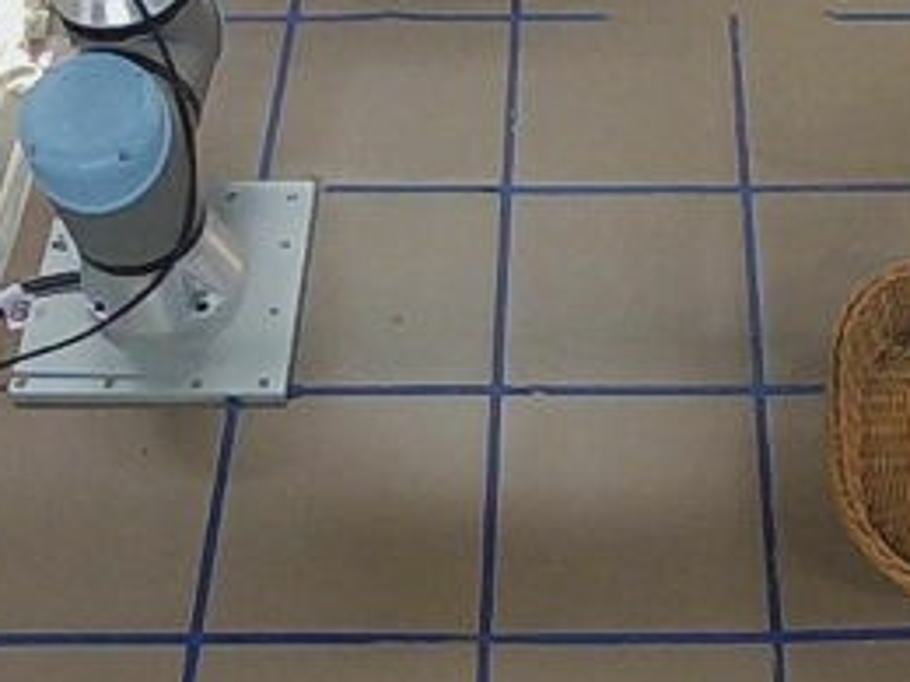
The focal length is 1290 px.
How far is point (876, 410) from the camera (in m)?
1.148
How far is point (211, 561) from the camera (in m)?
1.102
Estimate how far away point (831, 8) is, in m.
1.429
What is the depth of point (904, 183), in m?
1.302
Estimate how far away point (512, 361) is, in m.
1.200
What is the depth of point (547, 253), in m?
1.263
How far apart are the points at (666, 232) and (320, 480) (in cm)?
41.6
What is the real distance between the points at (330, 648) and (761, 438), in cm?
41.4
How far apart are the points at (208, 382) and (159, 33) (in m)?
0.303
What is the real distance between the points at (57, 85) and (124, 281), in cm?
17.4
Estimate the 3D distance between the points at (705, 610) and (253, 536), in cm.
39.3
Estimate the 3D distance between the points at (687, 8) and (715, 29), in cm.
4.5
